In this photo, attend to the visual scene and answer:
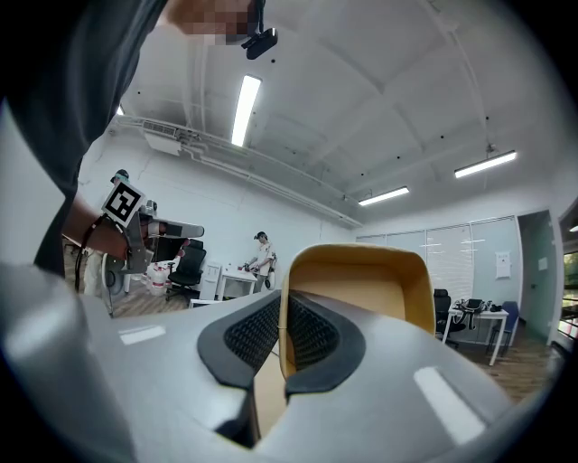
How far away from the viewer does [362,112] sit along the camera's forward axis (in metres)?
1.85

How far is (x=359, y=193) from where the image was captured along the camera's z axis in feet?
13.27

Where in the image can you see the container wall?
(361,292)

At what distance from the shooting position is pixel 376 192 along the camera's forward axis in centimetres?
379.2

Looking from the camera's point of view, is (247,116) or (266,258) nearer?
(247,116)

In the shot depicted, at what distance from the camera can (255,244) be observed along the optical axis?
3.27 meters

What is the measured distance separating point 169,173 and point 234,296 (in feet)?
11.15

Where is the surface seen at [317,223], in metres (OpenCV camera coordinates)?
(0.882, -0.150, 4.153)

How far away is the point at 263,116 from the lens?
7.187 feet

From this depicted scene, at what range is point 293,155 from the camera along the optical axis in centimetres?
346.2

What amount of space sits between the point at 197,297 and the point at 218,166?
2790 millimetres

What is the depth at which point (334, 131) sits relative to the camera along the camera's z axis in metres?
2.44

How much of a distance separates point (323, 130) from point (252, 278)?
10.879 feet

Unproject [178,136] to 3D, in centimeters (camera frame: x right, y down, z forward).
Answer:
(-238.7, -199.8, 210.7)

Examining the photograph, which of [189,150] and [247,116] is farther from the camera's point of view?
[189,150]

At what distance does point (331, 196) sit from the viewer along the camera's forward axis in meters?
4.27

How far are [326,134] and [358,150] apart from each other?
2.791 feet

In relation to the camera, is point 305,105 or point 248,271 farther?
point 248,271
